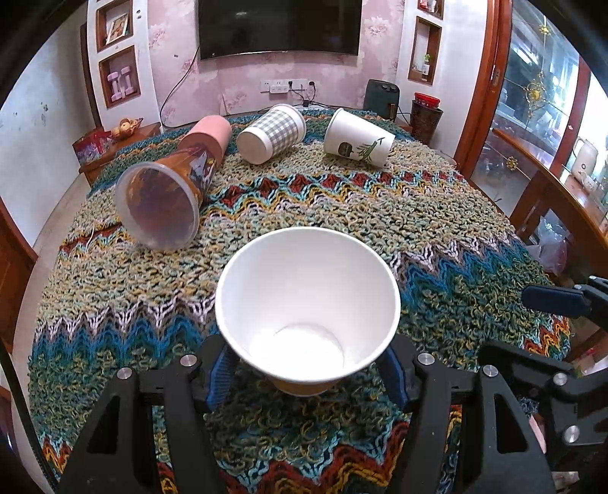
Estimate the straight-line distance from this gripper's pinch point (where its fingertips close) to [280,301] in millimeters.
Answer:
19

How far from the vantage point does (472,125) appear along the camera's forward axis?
1261 mm

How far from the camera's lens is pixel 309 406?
0.411ft

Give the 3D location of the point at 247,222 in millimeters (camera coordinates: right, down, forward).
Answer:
(-58, -31, 227)

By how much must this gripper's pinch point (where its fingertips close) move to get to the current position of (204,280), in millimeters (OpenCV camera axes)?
(-84, -13, 53)

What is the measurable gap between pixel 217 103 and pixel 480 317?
1.781 metres

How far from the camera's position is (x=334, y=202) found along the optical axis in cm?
25.3

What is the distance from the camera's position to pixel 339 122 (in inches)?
10.67

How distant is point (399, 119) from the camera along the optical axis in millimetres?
1497

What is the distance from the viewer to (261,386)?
0.133 m

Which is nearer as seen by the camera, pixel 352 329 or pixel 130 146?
pixel 352 329

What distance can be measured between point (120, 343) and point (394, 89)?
1859 millimetres

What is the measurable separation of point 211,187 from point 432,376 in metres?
0.285

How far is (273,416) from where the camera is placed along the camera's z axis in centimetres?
12.0

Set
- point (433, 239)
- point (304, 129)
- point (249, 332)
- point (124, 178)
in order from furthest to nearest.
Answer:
1. point (304, 129)
2. point (433, 239)
3. point (124, 178)
4. point (249, 332)

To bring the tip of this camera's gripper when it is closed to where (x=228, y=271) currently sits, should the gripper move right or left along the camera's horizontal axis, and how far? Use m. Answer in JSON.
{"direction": "left", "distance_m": 0.032}

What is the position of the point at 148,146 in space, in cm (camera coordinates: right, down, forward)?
(-35.2, -24.2, 39.5)

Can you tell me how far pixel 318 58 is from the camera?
122.8 cm

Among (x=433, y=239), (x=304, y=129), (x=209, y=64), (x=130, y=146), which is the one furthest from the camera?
(x=209, y=64)

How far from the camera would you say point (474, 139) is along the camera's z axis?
1324 mm

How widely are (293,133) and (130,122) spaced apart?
1.475 meters

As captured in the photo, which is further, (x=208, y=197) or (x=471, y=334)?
(x=208, y=197)

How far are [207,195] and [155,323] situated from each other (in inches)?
6.19

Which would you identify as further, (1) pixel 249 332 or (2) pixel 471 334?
(2) pixel 471 334

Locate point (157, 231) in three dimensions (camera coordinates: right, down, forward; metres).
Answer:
(-0.146, -0.022, 0.198)

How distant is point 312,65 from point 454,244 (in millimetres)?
1698

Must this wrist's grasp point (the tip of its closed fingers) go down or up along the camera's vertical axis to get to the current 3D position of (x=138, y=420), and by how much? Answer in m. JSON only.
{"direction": "down", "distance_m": 0.017}
